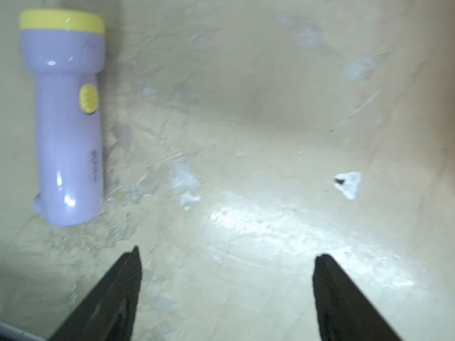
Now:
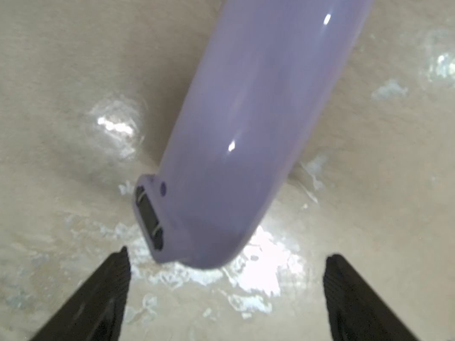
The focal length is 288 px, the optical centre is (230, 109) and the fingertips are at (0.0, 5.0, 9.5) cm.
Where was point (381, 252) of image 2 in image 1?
[247, 131]
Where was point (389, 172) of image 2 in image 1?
[221, 80]
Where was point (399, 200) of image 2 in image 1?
[237, 93]
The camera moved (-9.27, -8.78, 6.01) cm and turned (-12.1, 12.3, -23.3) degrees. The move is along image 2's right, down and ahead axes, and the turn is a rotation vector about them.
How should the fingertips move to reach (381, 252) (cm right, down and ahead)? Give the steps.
In image 1: (247, 131)
Lens distortion: small
With the camera's turn undone = (247, 131) rotated by (12.1, -12.3, 23.3) degrees = (188, 64)
Disparity in x = 188 − 381 = -193 px
Pixels from centre = 188 − 230 = -42 px
Depth = (focal length × move right − pixels from centre × move ahead) ÷ disparity = (288 × (-9.27) − (-42) × 6.01) ÷ (-193) = (-2669.76 − (-252.42)) ÷ (-193) = -2417.34 ÷ (-193) = 12.5 cm
Right of the camera ≈ 6.6 cm
Down from the camera ≈ 5.9 cm
Offset = (right, down, depth) − fingertips = (6.6, 5.9, 12.5) − (0.0, 5.0, 9.5) = (6.6, 0.9, 3.0) cm
Between the fingers? no
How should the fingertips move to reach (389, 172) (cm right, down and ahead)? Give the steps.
In image 1: (221, 80)
Lens distortion: small
With the camera's turn undone = (221, 80) rotated by (12.1, -12.3, 23.3) degrees = (184, 2)
Disparity in x = 184 − 389 = -205 px
Pixels from centre = 184 − 230 = -46 px
Depth = (focal length × move right − pixels from centre × move ahead) ÷ disparity = (288 × (-9.27) − (-46) × 6.01) ÷ (-205) = (-2669.76 − (-276.46)) ÷ (-205) = -2393.3 ÷ (-205) = 11.7 cm
Right of the camera ≈ 6.5 cm
Down from the camera ≈ 2.4 cm
Offset = (right, down, depth) − fingertips = (6.5, 2.4, 11.7) − (0.0, 5.0, 9.5) = (6.5, -2.6, 2.2) cm
Between the fingers? no
